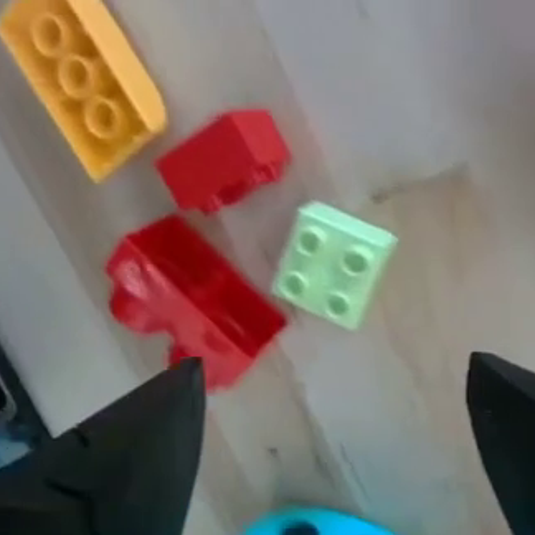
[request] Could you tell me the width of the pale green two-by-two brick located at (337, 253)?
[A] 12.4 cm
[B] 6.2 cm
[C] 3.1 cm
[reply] [C]
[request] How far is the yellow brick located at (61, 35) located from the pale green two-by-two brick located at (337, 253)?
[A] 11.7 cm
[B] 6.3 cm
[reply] [A]
